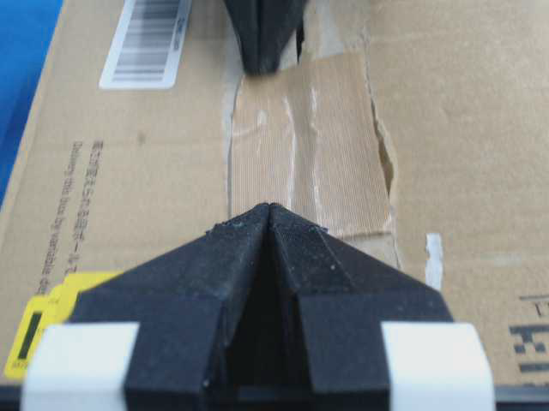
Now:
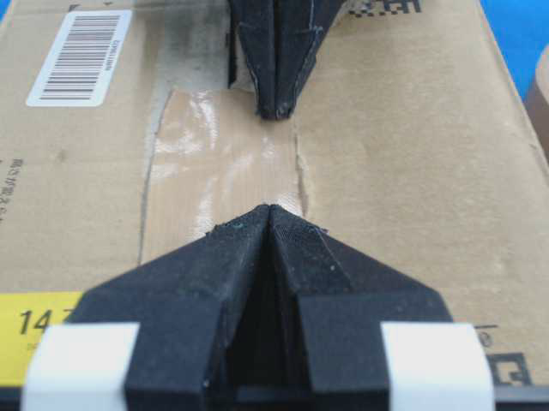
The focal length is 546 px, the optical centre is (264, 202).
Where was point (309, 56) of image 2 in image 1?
moved
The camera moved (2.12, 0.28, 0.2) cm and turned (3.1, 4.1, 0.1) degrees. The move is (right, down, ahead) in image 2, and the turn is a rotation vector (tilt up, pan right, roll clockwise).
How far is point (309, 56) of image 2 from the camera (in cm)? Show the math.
Match in image 1: it moved, so can't triangulate
Estimated depth ≈ 14.0 cm
